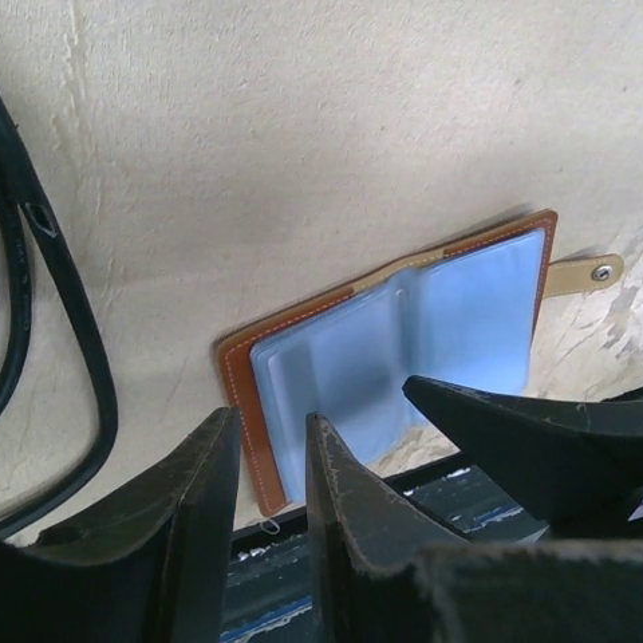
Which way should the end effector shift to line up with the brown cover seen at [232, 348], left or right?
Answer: Confirmed: left.
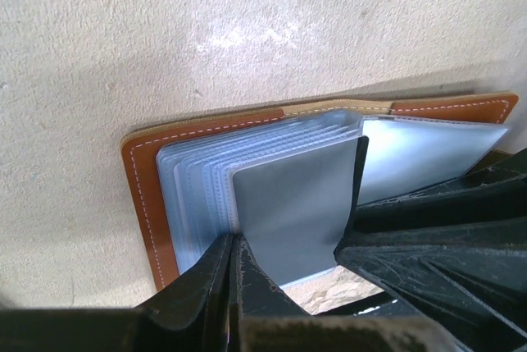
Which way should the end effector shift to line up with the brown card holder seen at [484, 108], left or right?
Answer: Confirmed: right.
